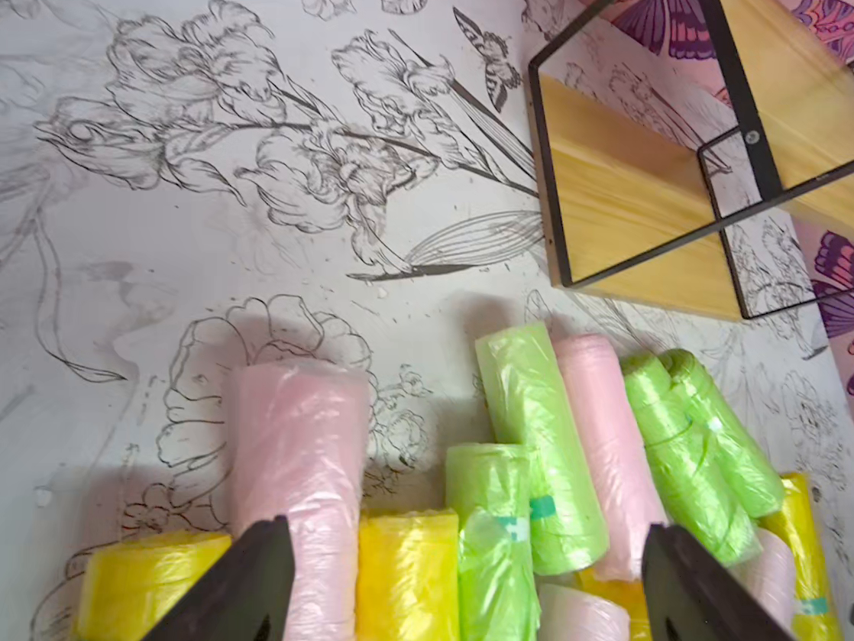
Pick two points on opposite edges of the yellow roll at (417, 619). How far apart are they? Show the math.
Actual size ≈ 4.5 cm
Edges: (356, 618), (458, 621)
Size in pixels = sqrt((458 - 356)^2 + (621 - 618)^2) = 102 px
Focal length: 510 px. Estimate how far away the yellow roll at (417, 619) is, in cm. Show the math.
Distance from the camera = focal length * actual size / size in pixels = 510 * 4.5 / 102 = 22.5 cm
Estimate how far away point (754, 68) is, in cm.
31.6
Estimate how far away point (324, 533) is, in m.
0.208
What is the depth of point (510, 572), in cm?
24.7
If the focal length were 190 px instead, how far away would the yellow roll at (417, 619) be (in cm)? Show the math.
Distance from the camera = focal length * actual size / size in pixels = 190 * 4.5 / 102 = 8.4 cm
